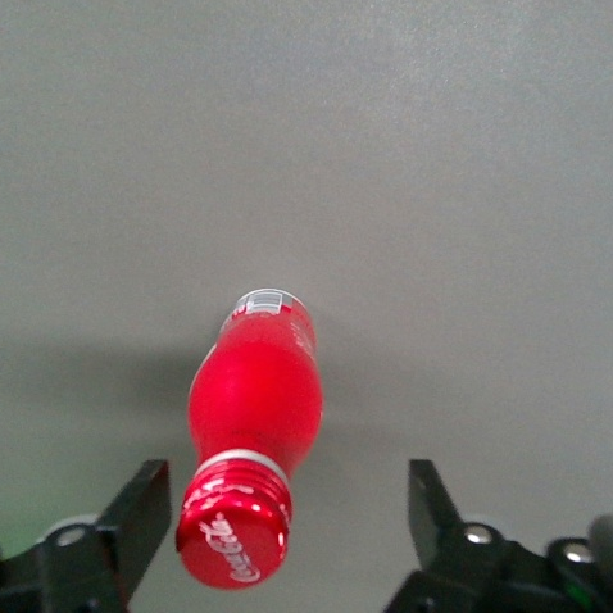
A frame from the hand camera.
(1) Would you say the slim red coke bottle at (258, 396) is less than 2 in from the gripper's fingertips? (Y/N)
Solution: Y.
